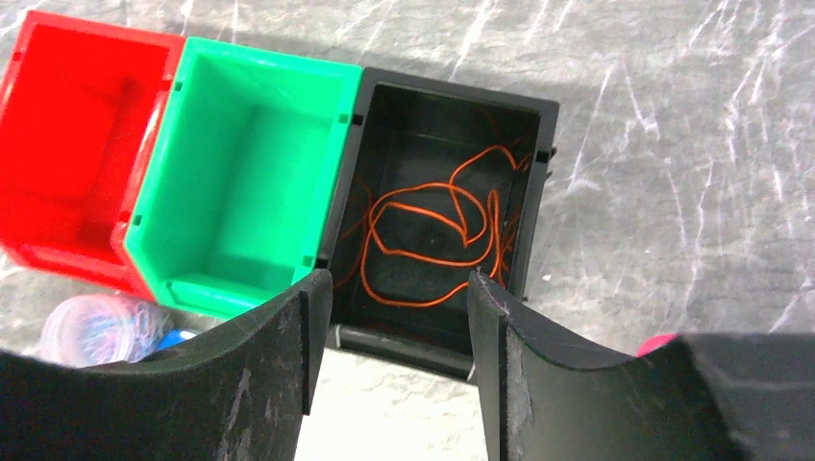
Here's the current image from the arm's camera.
(1) Longest visible extent of the green plastic bin at (x=225, y=232) in centimeters? No need to be exact.
Solution: 18
(2) How long would the black bin at (x=429, y=122) be if I held it up to a ruler in centimeters? No need to be exact.
Solution: 18
(3) Before I do anything, I need to know how wide the black bin at (x=429, y=122) is. In centimeters, please. No need to be exact.
Solution: 12
